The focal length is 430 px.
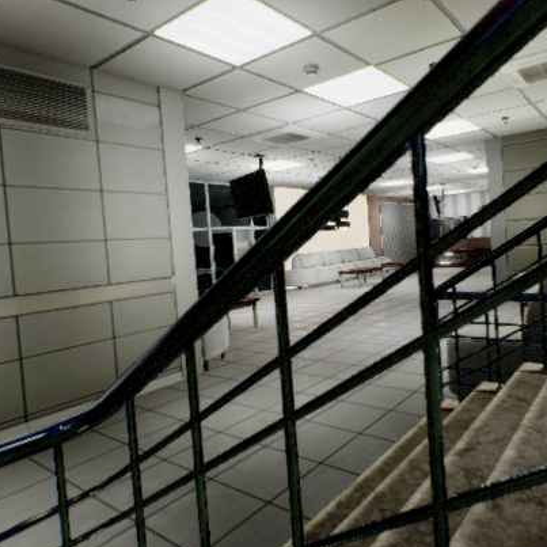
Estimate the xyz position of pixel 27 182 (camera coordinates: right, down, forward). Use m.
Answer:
(-2.10, -0.80, 4.00)

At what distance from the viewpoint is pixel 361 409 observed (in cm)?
371

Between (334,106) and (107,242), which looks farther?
(334,106)

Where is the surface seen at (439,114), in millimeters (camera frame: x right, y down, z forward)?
(232, -222, 574)

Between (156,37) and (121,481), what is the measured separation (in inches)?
136

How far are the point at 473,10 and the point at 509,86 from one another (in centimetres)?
231

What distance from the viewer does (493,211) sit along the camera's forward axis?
0.54 metres

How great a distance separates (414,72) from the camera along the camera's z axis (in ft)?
15.4

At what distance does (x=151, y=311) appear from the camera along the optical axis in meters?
4.86

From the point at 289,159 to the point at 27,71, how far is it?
19.6ft

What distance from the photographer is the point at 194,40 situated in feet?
12.5

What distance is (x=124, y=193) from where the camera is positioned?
463 centimetres

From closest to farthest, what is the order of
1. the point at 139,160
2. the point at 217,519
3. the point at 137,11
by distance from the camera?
the point at 217,519, the point at 137,11, the point at 139,160

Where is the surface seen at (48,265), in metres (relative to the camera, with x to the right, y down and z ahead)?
(-1.98, -0.09, 4.12)

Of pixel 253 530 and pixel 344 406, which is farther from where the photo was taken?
pixel 344 406

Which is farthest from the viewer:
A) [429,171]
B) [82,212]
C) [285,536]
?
[429,171]

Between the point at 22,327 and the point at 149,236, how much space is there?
1.47 metres

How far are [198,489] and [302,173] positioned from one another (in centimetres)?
1072

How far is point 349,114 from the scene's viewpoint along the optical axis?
20.4 ft

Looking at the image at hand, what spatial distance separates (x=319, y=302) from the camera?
34.7ft

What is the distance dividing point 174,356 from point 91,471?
260cm

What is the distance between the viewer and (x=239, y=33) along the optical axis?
371 centimetres
